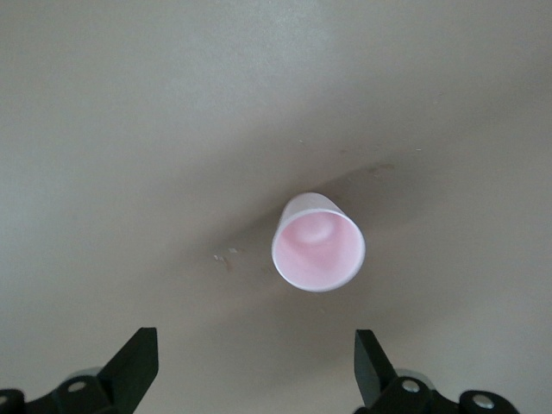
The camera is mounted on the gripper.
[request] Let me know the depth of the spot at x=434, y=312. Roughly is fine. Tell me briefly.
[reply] 40 centimetres.
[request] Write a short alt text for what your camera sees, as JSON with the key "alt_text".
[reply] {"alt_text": "A small cup with a pink interior on a plain pale surface, seen from above between two gripper fingers"}
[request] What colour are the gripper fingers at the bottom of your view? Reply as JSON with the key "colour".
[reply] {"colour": "black"}
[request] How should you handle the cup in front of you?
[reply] Close your fingers gently around its sides so that you don't squash or tip it.
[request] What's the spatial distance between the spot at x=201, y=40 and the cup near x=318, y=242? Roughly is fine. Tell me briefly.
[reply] 23 centimetres or so.
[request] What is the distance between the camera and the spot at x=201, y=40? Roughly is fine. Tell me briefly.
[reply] Maybe 30 centimetres.
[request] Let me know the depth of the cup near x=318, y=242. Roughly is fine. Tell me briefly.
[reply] 36 centimetres.
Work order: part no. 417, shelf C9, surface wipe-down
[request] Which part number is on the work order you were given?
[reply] The work order lists part number 417.
